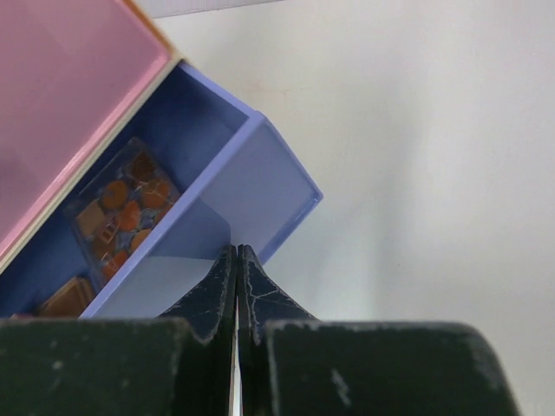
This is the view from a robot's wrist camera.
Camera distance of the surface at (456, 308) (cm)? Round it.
22
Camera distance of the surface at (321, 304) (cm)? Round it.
25
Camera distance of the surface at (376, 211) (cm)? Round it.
25
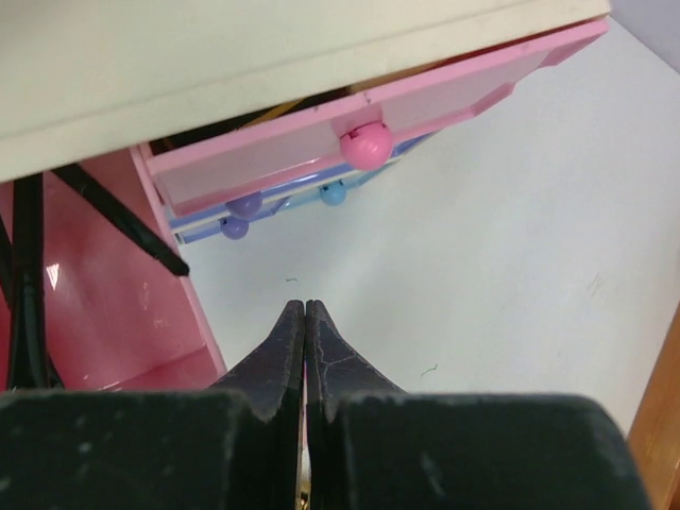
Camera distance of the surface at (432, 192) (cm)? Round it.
39
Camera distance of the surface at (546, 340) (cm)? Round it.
41
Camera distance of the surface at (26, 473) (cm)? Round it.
3
